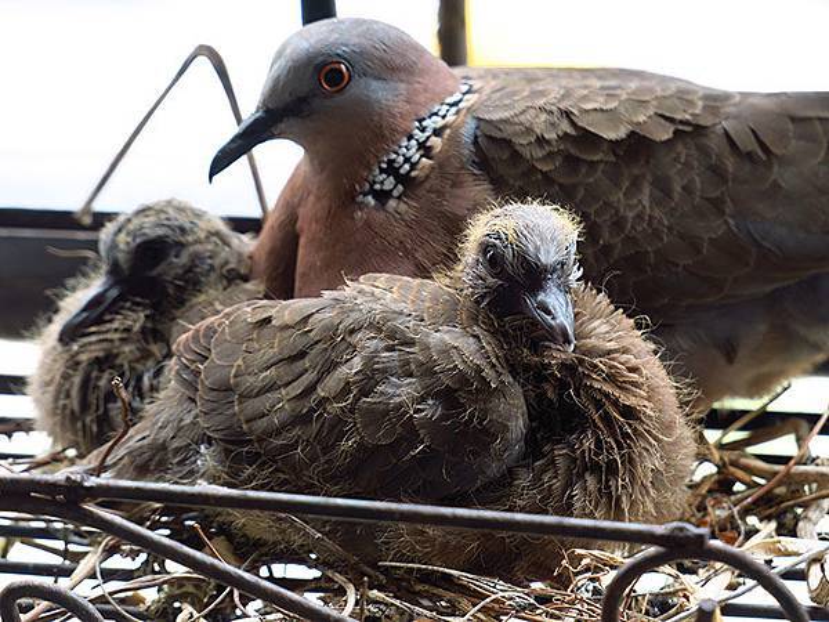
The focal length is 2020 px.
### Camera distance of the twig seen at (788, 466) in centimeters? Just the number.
39.9

